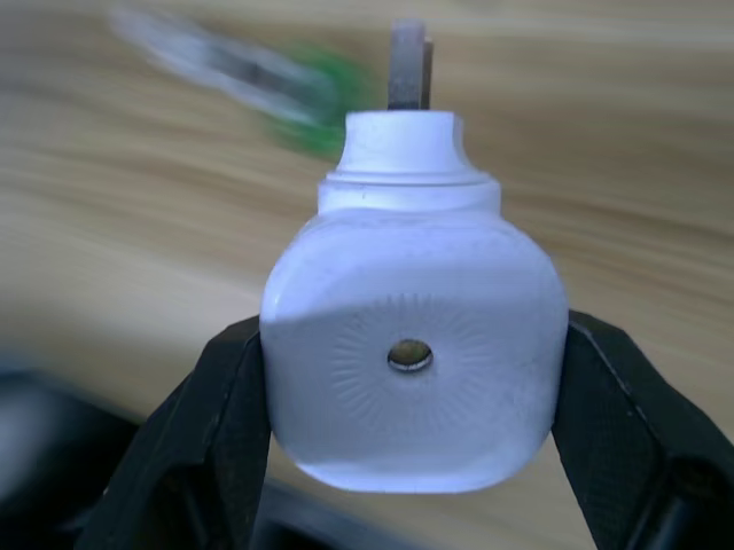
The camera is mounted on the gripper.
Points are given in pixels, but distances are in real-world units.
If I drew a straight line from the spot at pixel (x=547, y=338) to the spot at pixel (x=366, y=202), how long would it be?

1.6 in

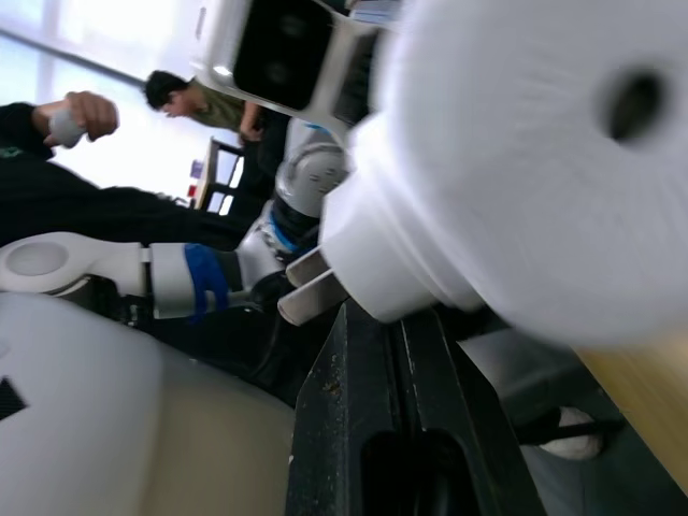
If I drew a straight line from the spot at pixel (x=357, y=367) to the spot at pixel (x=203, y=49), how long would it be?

5.2 in

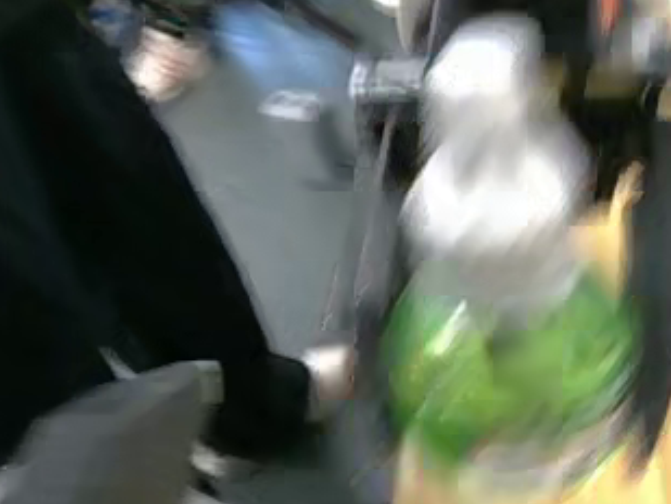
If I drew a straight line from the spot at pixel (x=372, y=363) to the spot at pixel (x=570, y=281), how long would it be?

1.6 in

